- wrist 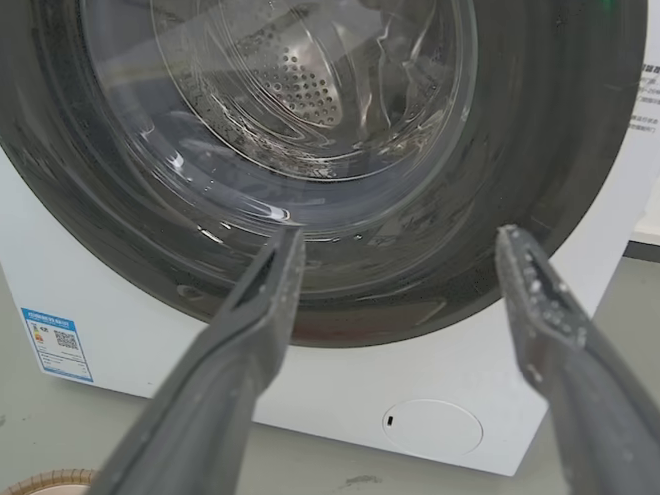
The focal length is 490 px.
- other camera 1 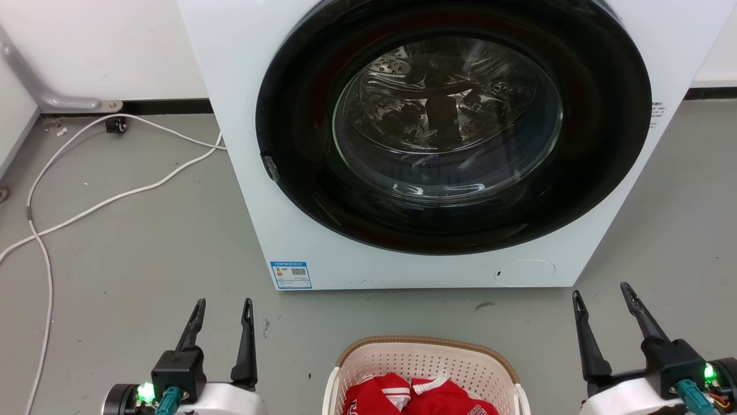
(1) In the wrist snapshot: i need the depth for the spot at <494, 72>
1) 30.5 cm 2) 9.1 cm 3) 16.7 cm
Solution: 1) 30.5 cm
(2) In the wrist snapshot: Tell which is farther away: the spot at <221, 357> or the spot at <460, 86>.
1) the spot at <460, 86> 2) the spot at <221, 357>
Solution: 1) the spot at <460, 86>
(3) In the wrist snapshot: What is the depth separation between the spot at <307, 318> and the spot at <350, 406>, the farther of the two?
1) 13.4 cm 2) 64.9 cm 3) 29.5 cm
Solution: 1) 13.4 cm
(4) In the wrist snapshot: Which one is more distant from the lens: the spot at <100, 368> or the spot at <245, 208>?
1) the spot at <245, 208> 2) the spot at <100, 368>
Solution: 2) the spot at <100, 368>
